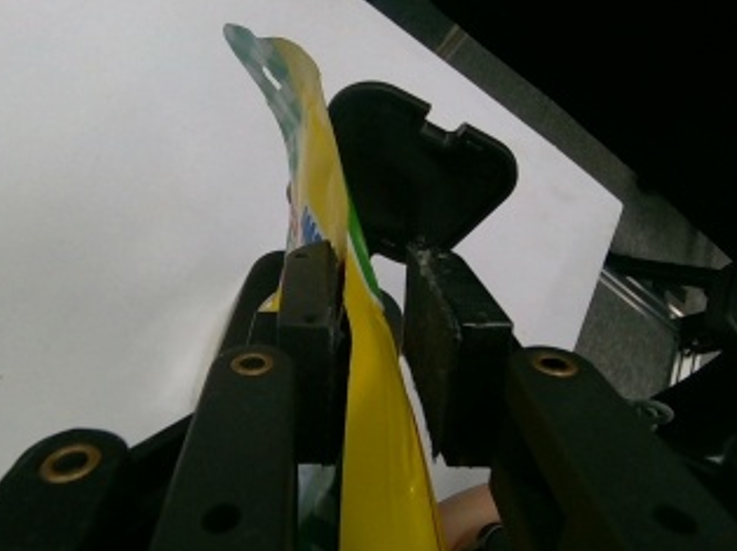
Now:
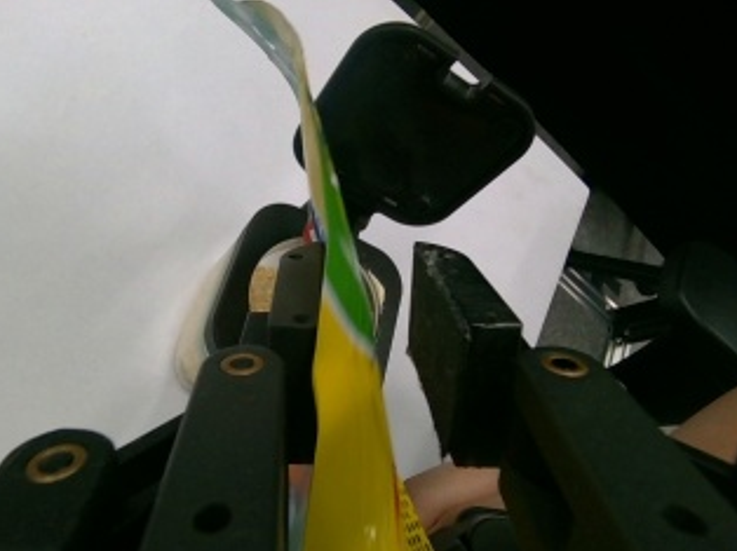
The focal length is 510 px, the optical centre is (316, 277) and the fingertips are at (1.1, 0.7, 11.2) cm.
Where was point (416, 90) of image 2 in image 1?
[395, 140]
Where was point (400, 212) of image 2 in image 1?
[398, 251]
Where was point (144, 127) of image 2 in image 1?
[162, 179]
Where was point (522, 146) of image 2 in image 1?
[506, 187]
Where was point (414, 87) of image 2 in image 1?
[392, 138]
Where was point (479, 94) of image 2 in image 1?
[457, 141]
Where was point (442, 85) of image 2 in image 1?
[419, 134]
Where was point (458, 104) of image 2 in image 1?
[438, 150]
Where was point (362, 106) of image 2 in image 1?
[348, 157]
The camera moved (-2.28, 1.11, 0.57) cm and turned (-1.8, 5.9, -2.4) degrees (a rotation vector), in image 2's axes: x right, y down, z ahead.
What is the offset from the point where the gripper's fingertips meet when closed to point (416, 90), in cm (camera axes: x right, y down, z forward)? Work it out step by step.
Match in image 1: (395, 140)
Lens distortion: small
With the camera's turn undone = (395, 140) rotated by (1.8, -5.9, 2.4) degrees = (348, 127)
Disparity in x = 348 − 416 = -68 px
Pixels from centre = 348 − 316 = 32 px
Depth = (focal length × move right − pixels from centre × move ahead) ÷ disparity = (510 × (-2.28) − 32 × 0.57) ÷ (-68) = (-1162.8 − 18.24) ÷ (-68) = -1181.04 ÷ (-68) = 17.4 cm
Right of the camera = (x − centre x) × depth ÷ focal length = (416 − 316) × 17.4 ÷ 510 = 3.4 cm
Down from the camera = (y − centre y) × depth ÷ focal length = (90 − 277) × 17.4 ÷ 510 = -6.4 cm
From the fingertips = (right, down, depth) − fingertips = (3.4, -6.4, 17.4) − (1.1, 0.7, 11.2) = (2.3, -7.1, 6.2) cm
Would the fingertips close on that exact spot? no
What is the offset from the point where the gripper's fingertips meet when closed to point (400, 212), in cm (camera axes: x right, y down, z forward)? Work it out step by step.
Match in image 1: (398, 251)
Lens distortion: small
With the camera's turn undone = (398, 251) rotated by (1.8, -5.9, 2.4) degrees = (346, 238)
Disparity in x = 346 − 400 = -54 px
Pixels from centre = 346 − 316 = 30 px
Depth = (focal length × move right − pixels from centre × move ahead) ÷ disparity = (510 × (-2.28) − 30 × 0.57) ÷ (-54) = (-1162.8 − 17.1) ÷ (-54) = -1179.9 ÷ (-54) = 21.9 cm
Right of the camera = (x − centre x) × depth ÷ focal length = (400 − 316) × 21.9 ÷ 510 = 3.6 cm
Down from the camera = (y − centre y) × depth ÷ focal length = (212 − 277) × 21.9 ÷ 510 = -2.8 cm
From the fingertips = (right, down, depth) − fingertips = (3.6, -2.8, 21.9) − (1.1, 0.7, 11.2) = (2.5, -3.5, 10.7) cm
Would the fingertips close on that exact spot? no
